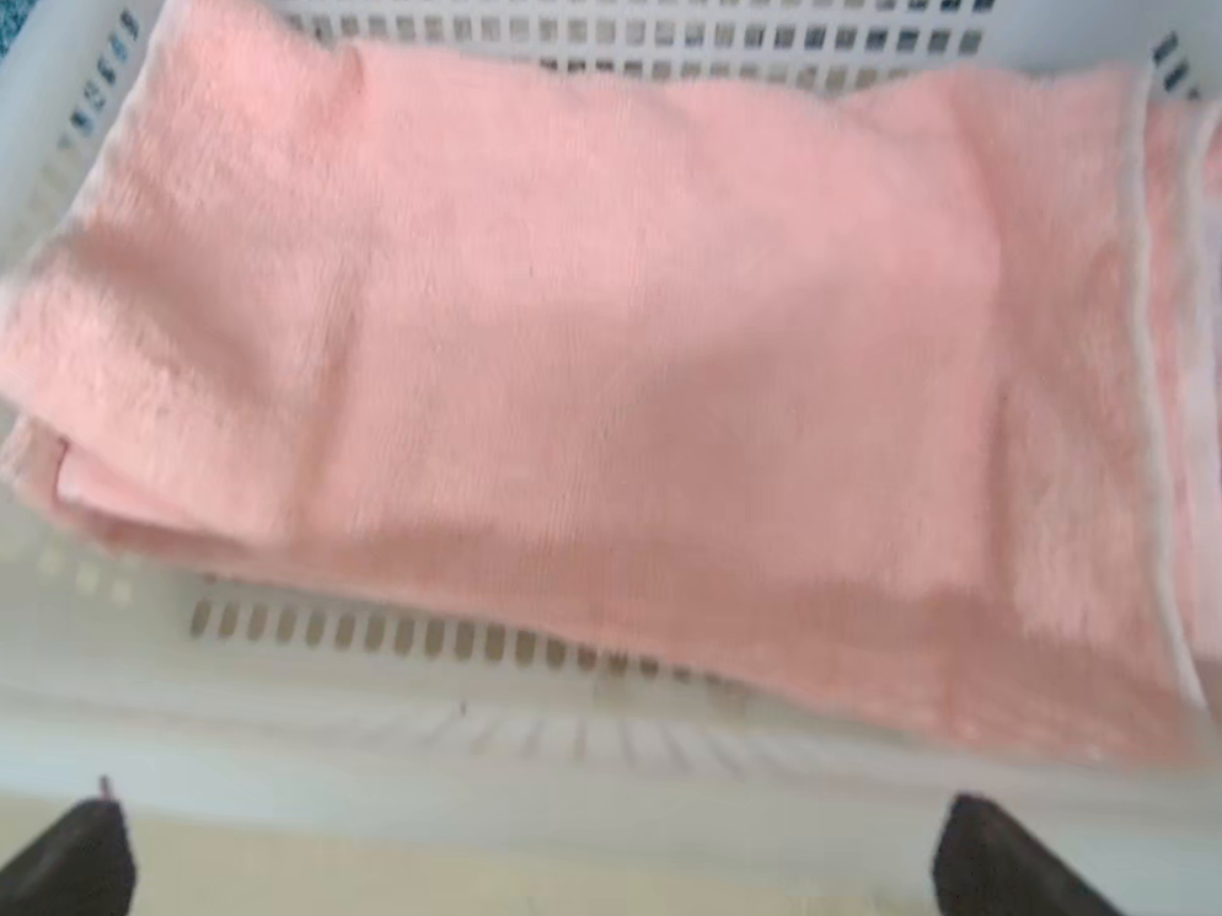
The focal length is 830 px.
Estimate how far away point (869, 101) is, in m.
0.283
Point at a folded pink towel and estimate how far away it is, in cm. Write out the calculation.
Position in the image: (582, 373)
Endpoints: (627, 653), (679, 83)
Size in pixels = √((679 - 627)² + (653 - 83)²) = 572 px
Real size ≈ 18.5 cm
Depth = focal length × real size / size in pixels = 830 × 18.5 / 572 = 26.8 cm
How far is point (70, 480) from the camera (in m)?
0.228
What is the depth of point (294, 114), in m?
0.288
